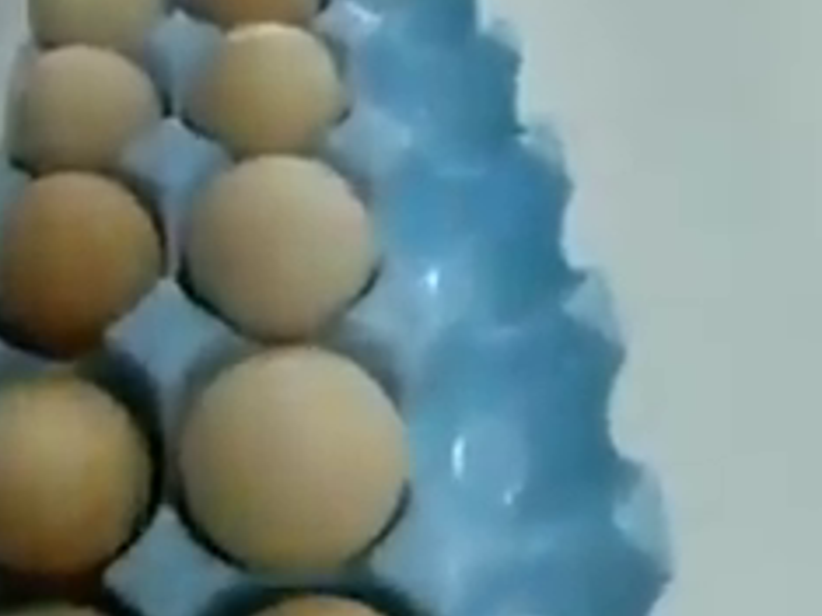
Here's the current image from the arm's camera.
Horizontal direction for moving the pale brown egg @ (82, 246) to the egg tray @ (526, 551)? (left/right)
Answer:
right
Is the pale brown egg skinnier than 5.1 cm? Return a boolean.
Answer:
true
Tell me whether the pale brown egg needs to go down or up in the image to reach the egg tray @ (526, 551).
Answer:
down
